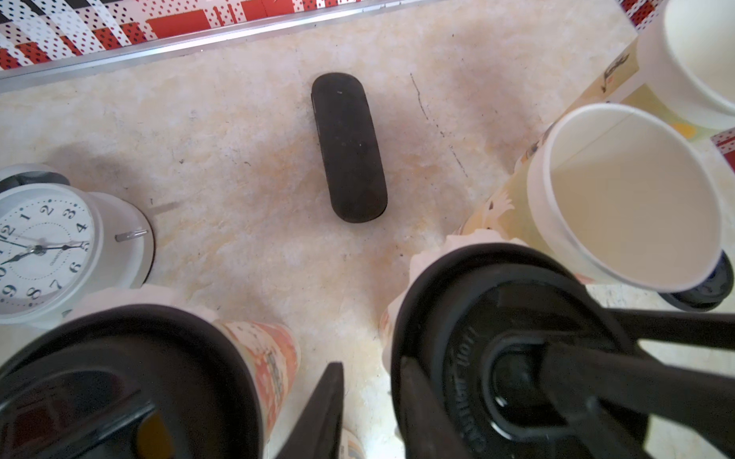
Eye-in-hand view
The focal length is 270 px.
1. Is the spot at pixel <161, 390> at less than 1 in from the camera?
No.
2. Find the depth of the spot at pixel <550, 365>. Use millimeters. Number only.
85
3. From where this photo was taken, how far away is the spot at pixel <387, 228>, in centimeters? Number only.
28.8
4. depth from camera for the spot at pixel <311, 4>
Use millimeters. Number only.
376
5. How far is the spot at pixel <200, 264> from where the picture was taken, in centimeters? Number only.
26.5
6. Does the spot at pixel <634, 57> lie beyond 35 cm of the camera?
No.
